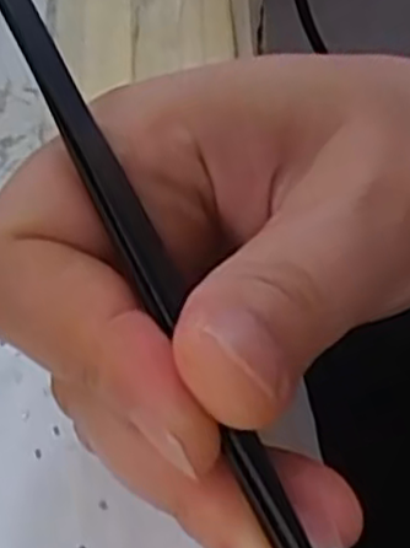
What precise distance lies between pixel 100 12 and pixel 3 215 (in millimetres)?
163

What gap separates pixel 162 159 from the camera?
147mm

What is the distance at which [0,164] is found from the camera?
0.796 ft

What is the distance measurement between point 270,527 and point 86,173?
59mm

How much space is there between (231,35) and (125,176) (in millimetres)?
154

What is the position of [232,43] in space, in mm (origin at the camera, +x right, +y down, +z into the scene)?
(8, -71, 284)

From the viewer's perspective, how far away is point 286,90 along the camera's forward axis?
0.531 feet

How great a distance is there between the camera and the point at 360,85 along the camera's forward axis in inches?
6.67

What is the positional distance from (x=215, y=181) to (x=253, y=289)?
0.098 feet

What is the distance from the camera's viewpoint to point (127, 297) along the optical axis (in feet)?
0.424

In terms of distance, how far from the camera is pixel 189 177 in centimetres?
15.0

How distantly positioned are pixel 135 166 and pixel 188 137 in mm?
11

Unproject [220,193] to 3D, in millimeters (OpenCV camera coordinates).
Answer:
(2, -14, 153)

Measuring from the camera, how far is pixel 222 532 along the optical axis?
0.421 feet

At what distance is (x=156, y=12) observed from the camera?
281mm

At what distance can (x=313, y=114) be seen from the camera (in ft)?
0.523

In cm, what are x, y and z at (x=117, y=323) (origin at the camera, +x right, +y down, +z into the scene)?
(-1.3, 0.7, 12.6)
